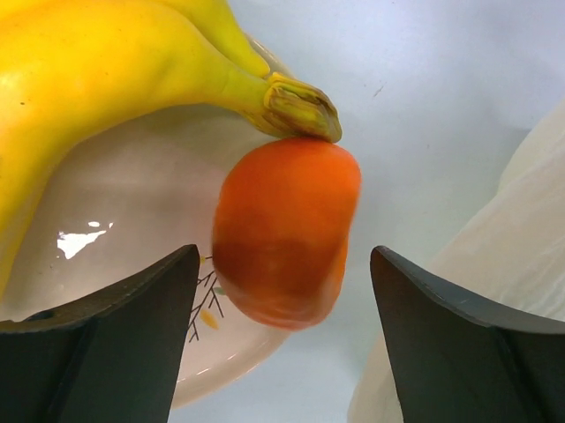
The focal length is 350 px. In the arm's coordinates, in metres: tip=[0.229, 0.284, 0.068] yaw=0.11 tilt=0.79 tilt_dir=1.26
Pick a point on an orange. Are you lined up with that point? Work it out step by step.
Orange: pixel (289, 197)
Spot straight below the gripper: (280, 248)
Offset right in the picture ~ -0.002 m
Offset up in the picture ~ 0.024 m
Picture right, in the arm's axes = (cos(yaw), sin(yaw)) = (cos(0.11), sin(0.11)) = (0.994, 0.110)
Picture up, in the arm's axes = (-sin(yaw), cos(yaw)) = (-0.110, 0.994)
Move = offset right * picture right + offset up * picture up = -0.002 * (0.994, 0.110) + 0.024 * (-0.110, 0.994) = (-0.005, 0.024) m
New position = tip + move = (0.229, 0.284) + (-0.005, 0.024) = (0.224, 0.308) m
Distance to move = sqrt((-0.005)**2 + 0.024**2) = 0.025 m
Lined up (within 0.02 m)? 0.025 >= 0.02, so no
